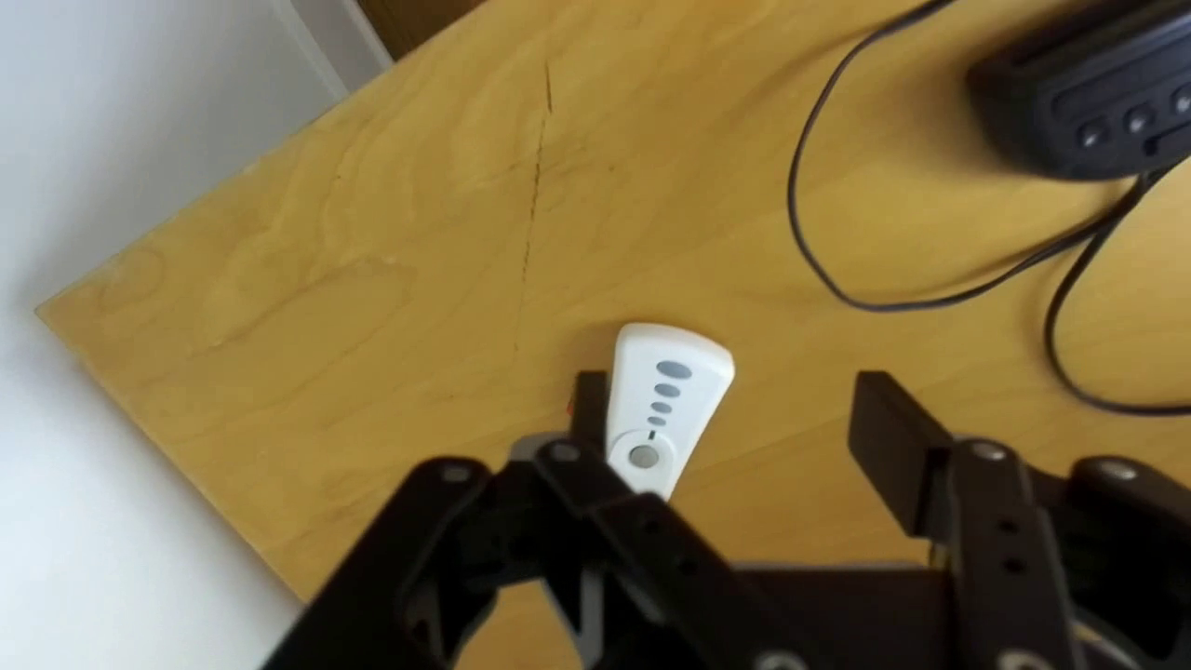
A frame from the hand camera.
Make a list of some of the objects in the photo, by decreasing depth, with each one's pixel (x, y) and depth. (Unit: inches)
1. white remote control: [667, 382]; 13.5 in
2. black electronic device: [1103, 90]; 9.7 in

